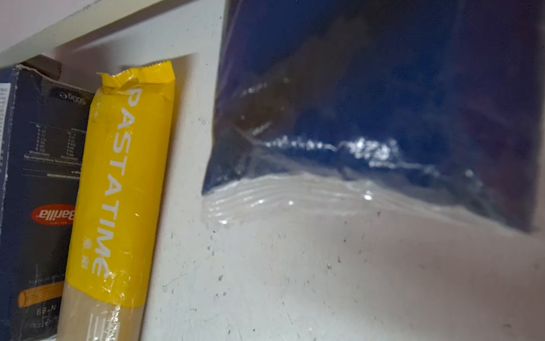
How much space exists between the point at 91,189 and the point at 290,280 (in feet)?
0.554

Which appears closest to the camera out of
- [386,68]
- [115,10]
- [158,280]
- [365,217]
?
[386,68]

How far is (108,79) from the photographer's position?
27.1cm

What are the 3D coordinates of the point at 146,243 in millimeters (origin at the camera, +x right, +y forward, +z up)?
(-91, 232, -50)

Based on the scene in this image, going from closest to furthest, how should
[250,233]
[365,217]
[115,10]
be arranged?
1. [365,217]
2. [250,233]
3. [115,10]

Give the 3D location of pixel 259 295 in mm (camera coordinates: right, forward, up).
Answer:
(-7, 183, -69)

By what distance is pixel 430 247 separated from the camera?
0.447 ft

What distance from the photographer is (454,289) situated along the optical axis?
129 mm

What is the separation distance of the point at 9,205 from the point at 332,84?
259 millimetres

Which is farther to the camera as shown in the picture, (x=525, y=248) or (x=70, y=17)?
(x=70, y=17)

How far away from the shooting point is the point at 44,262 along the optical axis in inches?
10.02

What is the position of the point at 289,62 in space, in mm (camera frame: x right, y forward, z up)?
(5, 94, 28)

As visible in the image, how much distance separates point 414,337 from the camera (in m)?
0.134

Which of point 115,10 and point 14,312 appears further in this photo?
point 14,312

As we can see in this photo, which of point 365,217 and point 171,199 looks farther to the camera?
point 171,199

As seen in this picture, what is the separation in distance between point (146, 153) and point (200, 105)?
49 mm

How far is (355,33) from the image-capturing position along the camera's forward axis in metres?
0.084

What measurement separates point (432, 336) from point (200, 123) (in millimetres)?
187

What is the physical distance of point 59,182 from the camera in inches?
10.32

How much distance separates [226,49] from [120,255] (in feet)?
0.577

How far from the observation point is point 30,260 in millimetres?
247

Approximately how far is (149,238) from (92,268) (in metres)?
0.046

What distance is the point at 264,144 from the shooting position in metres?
0.100
